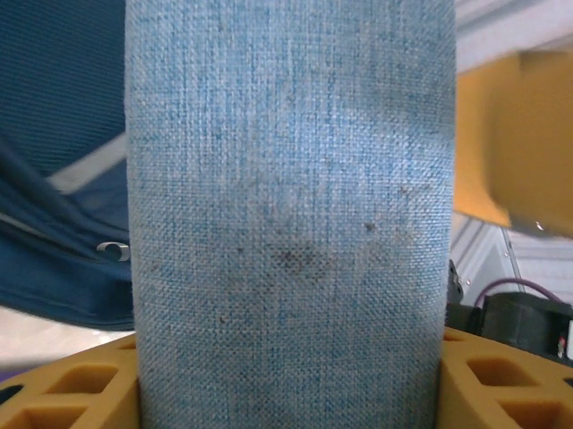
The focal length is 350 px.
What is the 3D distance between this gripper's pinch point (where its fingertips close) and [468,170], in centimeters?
7.8

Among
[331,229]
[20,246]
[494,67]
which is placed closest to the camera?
[331,229]

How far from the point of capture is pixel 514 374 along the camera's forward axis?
0.068 metres

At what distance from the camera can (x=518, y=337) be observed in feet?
1.036

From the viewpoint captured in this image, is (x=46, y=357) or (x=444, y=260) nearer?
(x=444, y=260)

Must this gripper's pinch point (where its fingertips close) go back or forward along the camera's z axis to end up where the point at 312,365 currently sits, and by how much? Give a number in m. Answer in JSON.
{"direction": "back", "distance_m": 0.034}

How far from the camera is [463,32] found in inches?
20.29

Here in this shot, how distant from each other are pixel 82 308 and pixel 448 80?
0.584 feet

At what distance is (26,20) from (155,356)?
151 millimetres

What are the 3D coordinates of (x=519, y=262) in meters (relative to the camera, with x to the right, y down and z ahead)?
(0.446, 0.094, 0.650)

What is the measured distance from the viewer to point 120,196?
0.161 m

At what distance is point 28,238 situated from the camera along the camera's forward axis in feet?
0.493

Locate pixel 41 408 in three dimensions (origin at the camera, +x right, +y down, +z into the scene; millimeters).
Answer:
(-41, 34, 59)

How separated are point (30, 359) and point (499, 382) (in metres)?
0.223

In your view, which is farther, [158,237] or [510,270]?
[510,270]

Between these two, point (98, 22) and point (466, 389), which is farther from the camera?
point (98, 22)

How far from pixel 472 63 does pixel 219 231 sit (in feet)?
1.984

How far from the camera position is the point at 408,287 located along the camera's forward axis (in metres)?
0.061

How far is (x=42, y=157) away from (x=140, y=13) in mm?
115

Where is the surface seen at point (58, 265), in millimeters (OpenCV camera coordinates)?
(-104, 25, 161)

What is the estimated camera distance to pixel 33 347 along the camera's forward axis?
0.191 metres

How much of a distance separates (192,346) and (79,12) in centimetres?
16.2

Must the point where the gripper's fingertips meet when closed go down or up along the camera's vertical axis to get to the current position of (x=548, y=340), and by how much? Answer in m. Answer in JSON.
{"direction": "down", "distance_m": 0.079}

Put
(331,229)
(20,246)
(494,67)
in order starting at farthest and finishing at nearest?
(20,246) > (494,67) > (331,229)

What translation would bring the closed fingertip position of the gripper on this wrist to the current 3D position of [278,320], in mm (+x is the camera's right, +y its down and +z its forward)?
(-1, -16, -35)

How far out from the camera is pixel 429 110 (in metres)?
0.060

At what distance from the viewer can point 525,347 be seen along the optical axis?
1.017 ft
